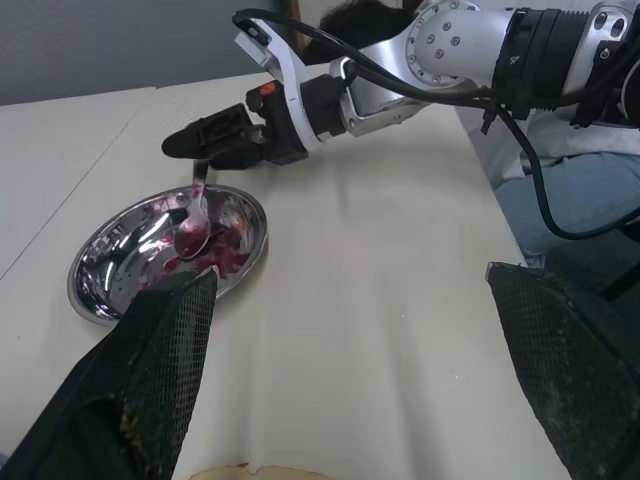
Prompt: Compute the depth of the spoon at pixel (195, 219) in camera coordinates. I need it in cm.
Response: approx. 30.6 centimetres

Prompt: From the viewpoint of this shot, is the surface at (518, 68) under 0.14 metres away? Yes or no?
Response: no

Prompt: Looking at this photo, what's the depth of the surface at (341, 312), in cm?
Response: approx. 23.9 centimetres

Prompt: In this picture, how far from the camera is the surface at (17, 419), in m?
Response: approx. 0.220 metres

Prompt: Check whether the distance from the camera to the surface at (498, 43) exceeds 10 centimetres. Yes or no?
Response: yes

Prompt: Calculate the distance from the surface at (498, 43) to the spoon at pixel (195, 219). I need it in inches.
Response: approx. 9.4 inches

